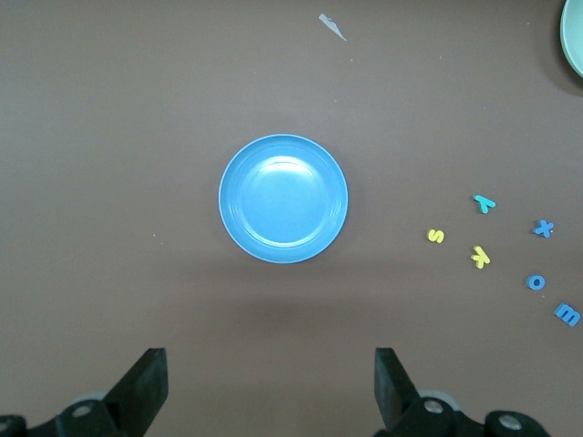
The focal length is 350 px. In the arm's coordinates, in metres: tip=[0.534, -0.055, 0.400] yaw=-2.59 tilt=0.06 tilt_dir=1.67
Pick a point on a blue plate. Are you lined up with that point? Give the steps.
Blue plate: at (282, 191)
Going straight down, the gripper lands at: (294, 225)
Offset right in the picture ≈ -0.017 m
Offset up in the picture ≈ 0.054 m
Picture right, in the arm's axes = (cos(yaw), sin(yaw)) = (cos(-2.59), sin(-2.59)) = (-0.852, -0.524)
Picture up, in the arm's axes = (-sin(yaw), cos(yaw)) = (0.524, -0.852)
Move = offset right * picture right + offset up * picture up = -0.017 * (-0.852, -0.524) + 0.054 * (0.524, -0.852) = (0.043, -0.037) m
Goal = tip + move = (0.534, -0.055) + (0.043, -0.037) = (0.577, -0.092) m
Length of the move = sqrt(0.043^2 + (-0.037)^2) = 0.057 m
Lined up (within 0.02 m)? 0.057 >= 0.02, so no
